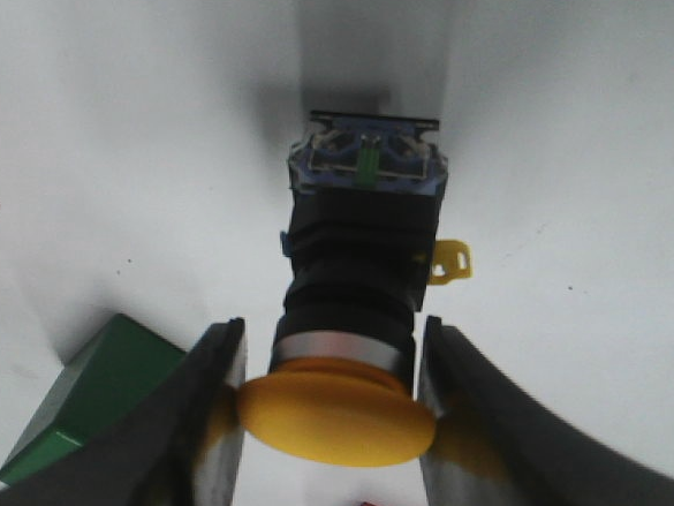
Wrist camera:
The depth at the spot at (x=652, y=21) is 127 millimetres.
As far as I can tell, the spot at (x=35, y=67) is 153 millimetres from the camera.
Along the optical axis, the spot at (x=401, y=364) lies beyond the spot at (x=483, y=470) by 26 millimetres.
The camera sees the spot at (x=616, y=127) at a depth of 144 millimetres.
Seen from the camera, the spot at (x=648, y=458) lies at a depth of 226 millimetres.
